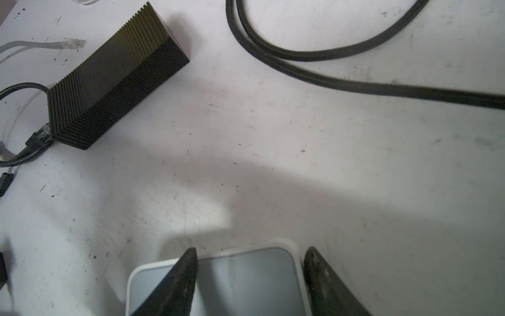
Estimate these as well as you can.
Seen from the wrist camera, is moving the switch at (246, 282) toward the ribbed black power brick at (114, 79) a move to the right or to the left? left
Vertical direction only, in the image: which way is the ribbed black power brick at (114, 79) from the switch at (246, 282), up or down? up
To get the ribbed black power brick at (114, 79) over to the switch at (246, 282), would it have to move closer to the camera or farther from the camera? closer
